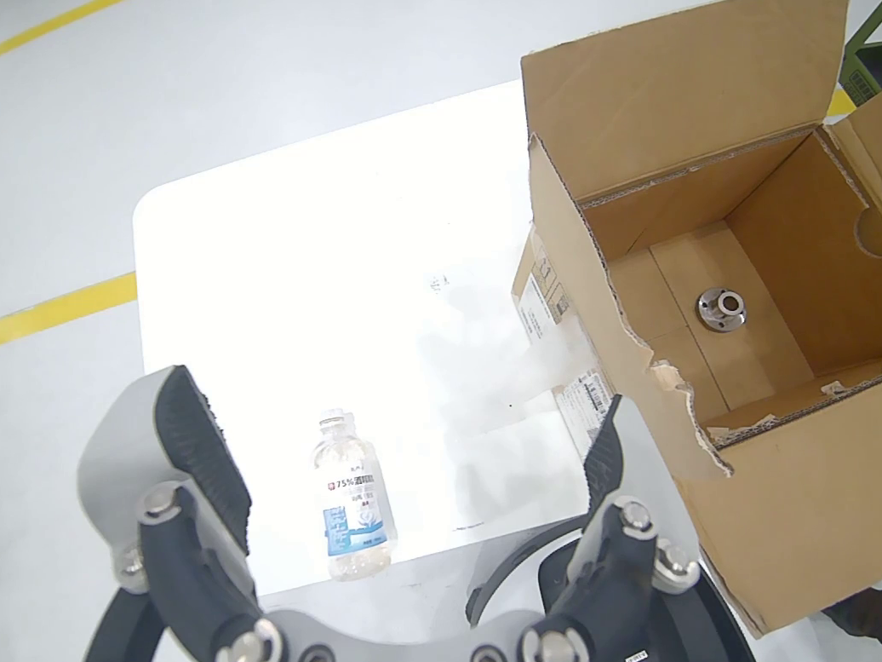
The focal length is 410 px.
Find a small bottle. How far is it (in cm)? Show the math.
Pixel: (357, 505)
Edges: (337, 408), (366, 576)
Span in pixels = sqrt((366 - 337)^2 + (576 - 408)^2) = 170 px
Actual span: about 17.8 cm
Depth = focal length * actual span / span in pixels = 410 * 17.8 / 170 = 42.9 cm
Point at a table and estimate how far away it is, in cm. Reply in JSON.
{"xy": [289, 267], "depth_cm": 49.7}
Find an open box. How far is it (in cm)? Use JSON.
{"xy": [806, 488], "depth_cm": 24.8}
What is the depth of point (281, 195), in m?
0.513
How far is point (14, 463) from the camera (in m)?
0.518
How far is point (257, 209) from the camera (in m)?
0.513
